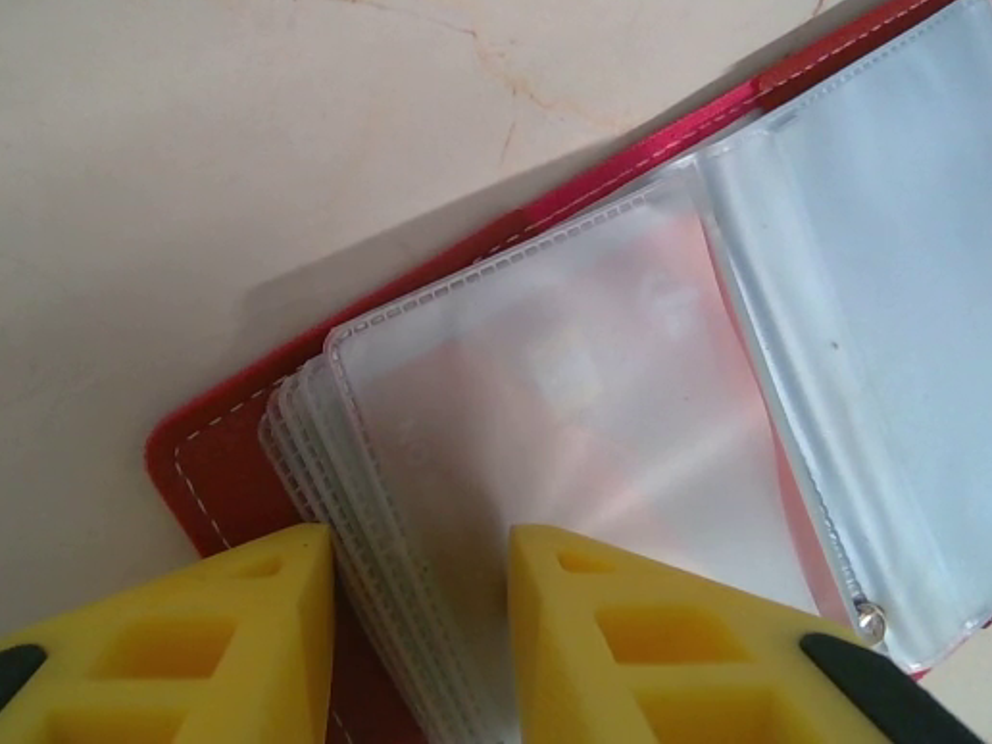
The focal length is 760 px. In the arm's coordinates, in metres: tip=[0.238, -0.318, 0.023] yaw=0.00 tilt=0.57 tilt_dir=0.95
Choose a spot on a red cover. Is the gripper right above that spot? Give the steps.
Red cover: pixel (227, 464)
Spot straight below the gripper: (420, 561)
Gap right in the picture ≈ -0.023 m
Gap up in the picture ≈ 0.013 m
Picture right, in the arm's axes = (cos(yaw), sin(yaw)) = (cos(0.00), sin(0.00)) = (1.000, 0.000)
Picture up, in the arm's axes = (-sin(yaw), cos(yaw)) = (0.000, 1.000)
Move = gap right * picture right + gap up * picture up = -0.023 * (1.000, 0.000) + 0.013 * (0.000, 1.000) = (-0.023, 0.013) m
New position = tip + move = (0.238, -0.318) + (-0.023, 0.013) = (0.215, -0.305) m
Length of the move = sqrt((-0.023)^2 + 0.013^2) = 0.026 m
Lined up (within 0.02 m)? 0.026 >= 0.02, so no
